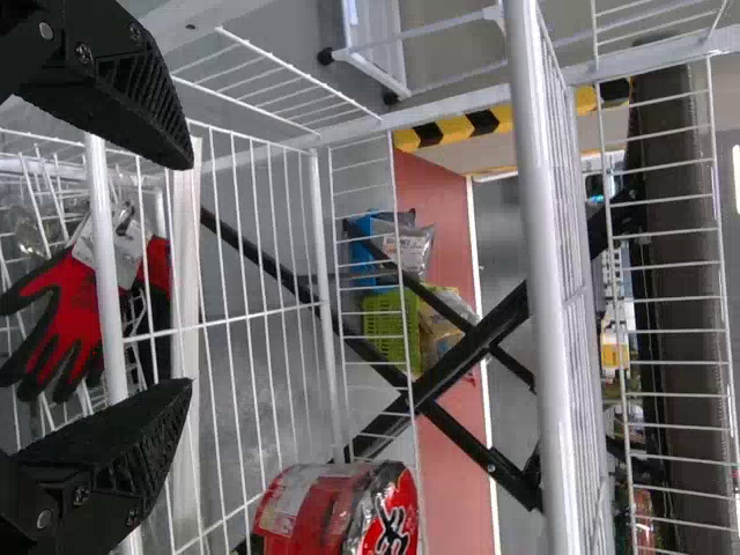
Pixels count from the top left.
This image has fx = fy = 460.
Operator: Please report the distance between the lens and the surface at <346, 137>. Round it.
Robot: 48 centimetres
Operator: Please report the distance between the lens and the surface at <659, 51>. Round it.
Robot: 35 centimetres
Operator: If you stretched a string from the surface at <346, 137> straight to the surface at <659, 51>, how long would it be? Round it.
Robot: 29 centimetres
